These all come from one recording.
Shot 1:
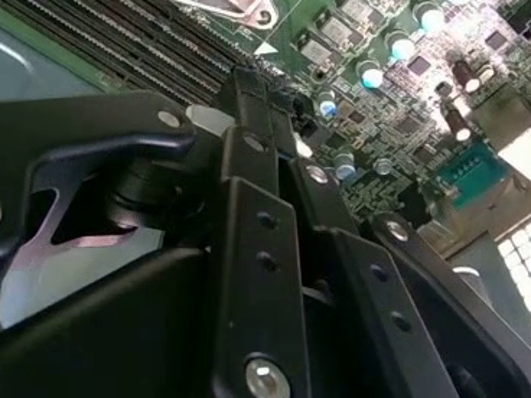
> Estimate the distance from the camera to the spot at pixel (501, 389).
96 millimetres
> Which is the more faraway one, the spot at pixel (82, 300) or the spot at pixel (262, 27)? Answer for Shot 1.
The spot at pixel (262, 27)
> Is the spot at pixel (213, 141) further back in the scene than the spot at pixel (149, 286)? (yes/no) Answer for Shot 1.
Yes
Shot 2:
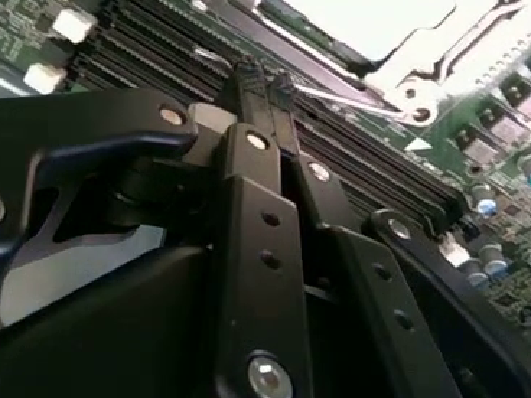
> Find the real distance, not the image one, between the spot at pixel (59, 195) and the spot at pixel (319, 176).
56 millimetres
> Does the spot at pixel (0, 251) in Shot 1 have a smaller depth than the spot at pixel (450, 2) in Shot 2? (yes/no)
Yes
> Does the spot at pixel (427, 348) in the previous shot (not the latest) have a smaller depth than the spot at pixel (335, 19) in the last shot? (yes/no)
Yes
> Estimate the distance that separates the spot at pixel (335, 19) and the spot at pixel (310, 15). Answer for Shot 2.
7 millimetres
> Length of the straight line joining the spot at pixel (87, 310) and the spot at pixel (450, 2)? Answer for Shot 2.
131 millimetres
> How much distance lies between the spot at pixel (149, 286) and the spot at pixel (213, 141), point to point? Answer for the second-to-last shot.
51 millimetres
